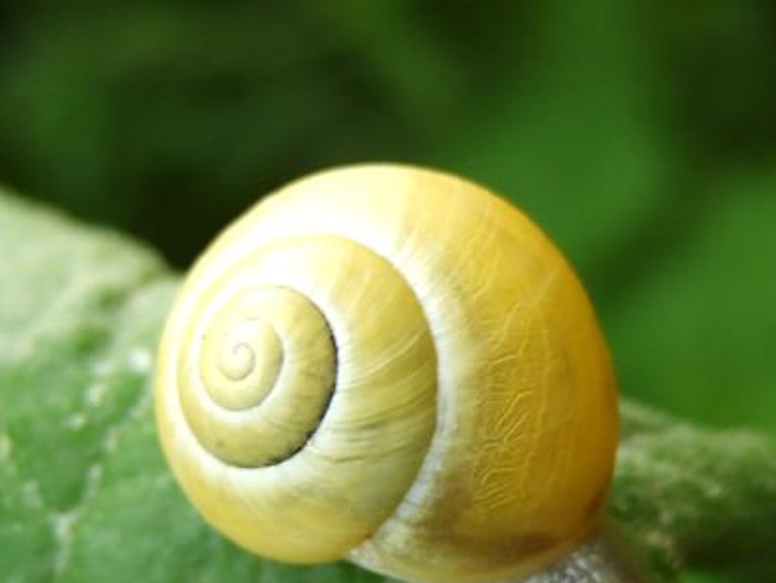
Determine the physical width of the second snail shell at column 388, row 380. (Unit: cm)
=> 1.9
